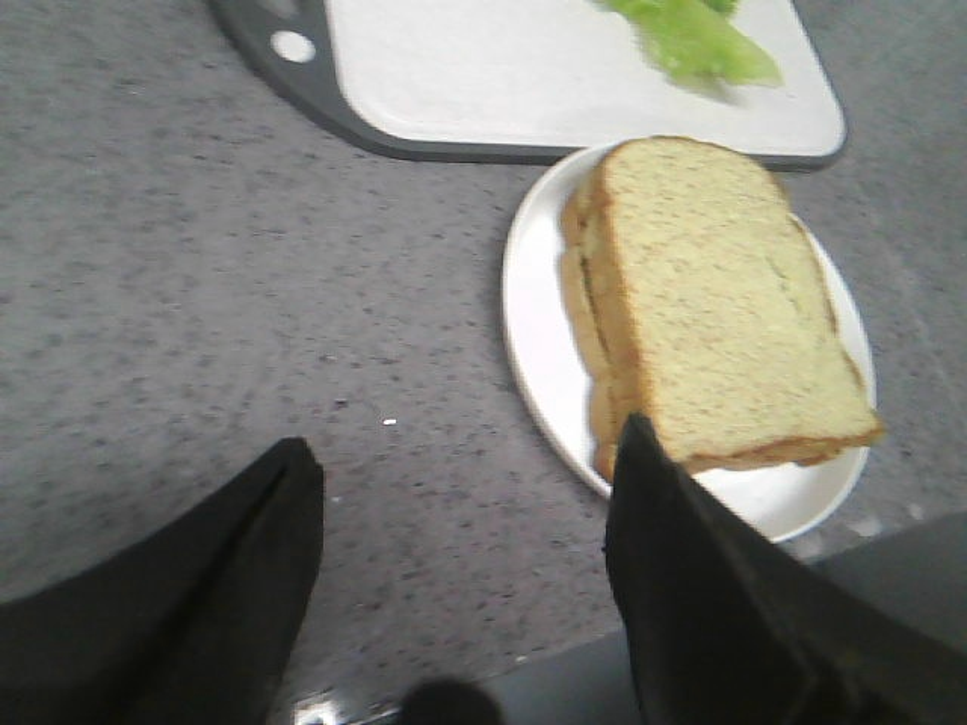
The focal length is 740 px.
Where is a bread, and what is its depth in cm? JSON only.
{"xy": [697, 298], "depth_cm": 28.2}
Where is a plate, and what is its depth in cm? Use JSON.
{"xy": [783, 499], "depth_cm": 30.2}
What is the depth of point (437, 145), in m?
0.315
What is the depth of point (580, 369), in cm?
29.8
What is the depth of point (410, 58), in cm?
33.0
